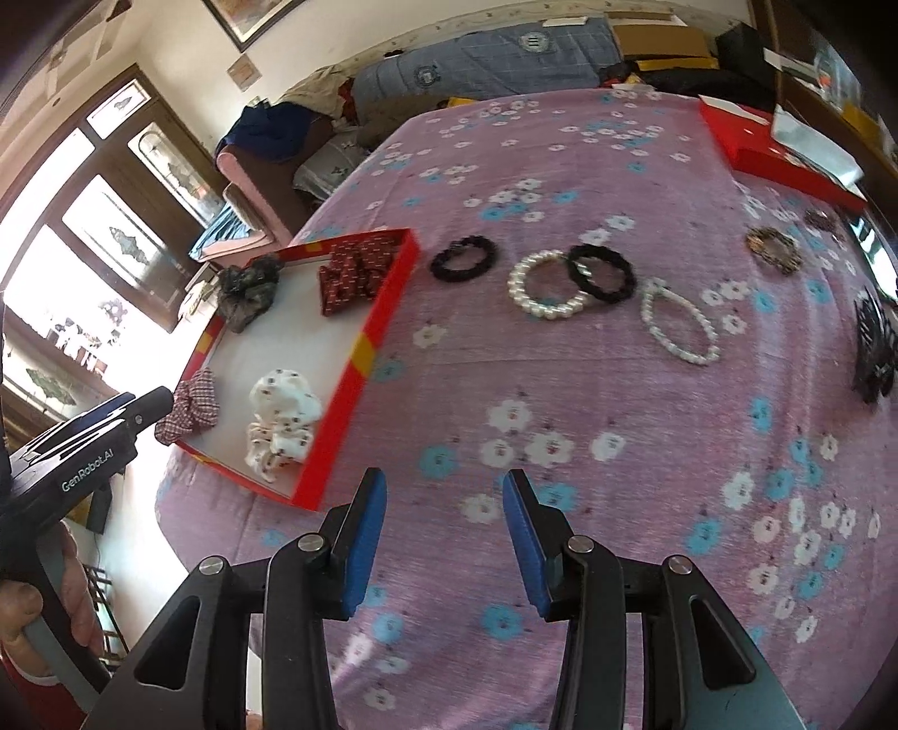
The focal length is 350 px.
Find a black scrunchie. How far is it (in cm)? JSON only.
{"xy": [475, 242], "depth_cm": 29.7}
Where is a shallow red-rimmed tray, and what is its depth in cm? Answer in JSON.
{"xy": [291, 338], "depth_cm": 32.4}
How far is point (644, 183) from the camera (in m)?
0.272
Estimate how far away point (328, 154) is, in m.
1.442
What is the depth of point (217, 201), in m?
2.665
